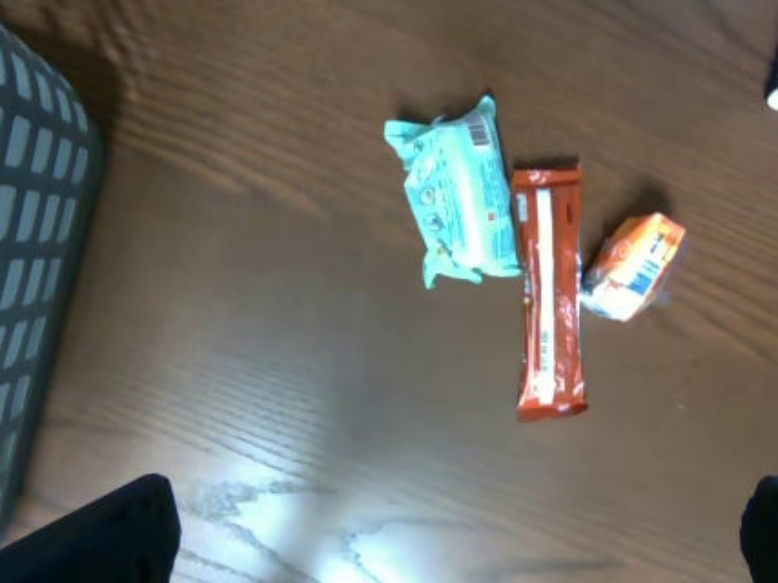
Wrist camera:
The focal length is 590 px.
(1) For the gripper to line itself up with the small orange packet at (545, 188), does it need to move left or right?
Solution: right
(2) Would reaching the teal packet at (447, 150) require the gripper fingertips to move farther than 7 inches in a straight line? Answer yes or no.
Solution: yes
